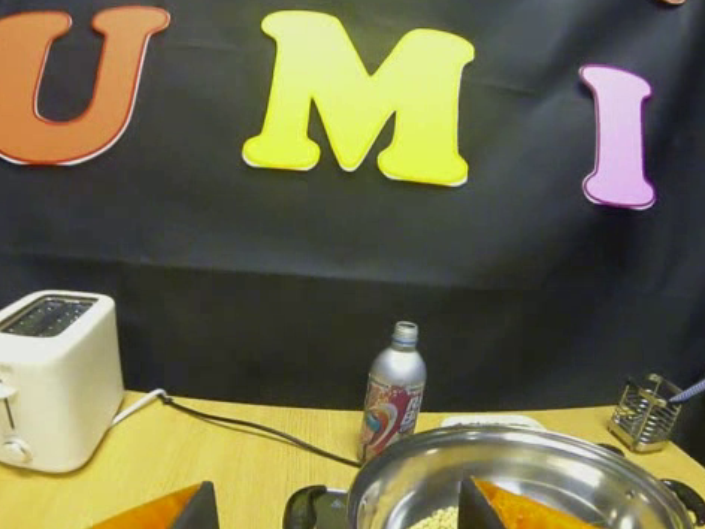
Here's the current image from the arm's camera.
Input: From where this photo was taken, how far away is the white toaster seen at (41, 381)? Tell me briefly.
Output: I'd estimate 35.0 cm.
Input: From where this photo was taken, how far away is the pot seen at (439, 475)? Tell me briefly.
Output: I'd estimate 33.1 cm.
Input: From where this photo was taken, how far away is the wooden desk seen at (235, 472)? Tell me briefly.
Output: I'd estimate 43.9 cm.
